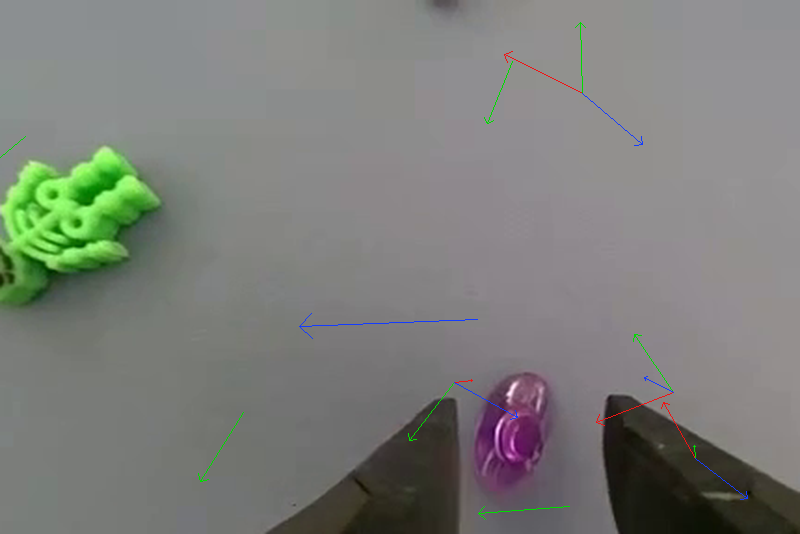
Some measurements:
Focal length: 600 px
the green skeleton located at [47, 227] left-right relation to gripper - left
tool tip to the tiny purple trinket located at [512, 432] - 0.011 m
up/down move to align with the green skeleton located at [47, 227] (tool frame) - up: 0.036 m
